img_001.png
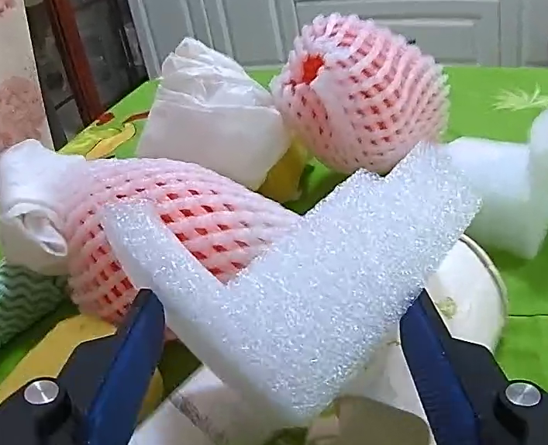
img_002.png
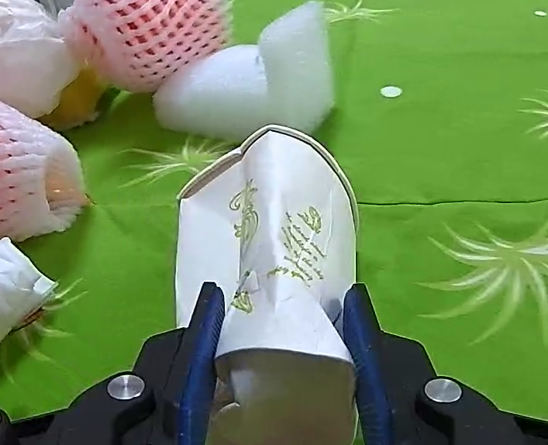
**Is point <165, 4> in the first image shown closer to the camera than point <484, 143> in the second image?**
No

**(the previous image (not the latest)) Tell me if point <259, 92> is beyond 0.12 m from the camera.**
Yes

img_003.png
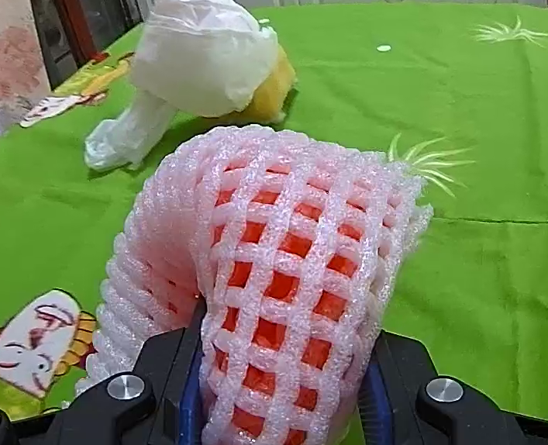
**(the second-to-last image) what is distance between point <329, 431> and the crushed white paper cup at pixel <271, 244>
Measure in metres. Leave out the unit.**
0.05

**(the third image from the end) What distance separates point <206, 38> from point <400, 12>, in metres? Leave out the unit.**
0.79

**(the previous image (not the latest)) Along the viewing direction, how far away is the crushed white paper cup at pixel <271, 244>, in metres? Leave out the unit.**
0.12

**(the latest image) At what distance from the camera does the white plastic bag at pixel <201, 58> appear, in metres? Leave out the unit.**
0.24

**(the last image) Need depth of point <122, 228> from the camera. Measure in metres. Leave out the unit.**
0.25

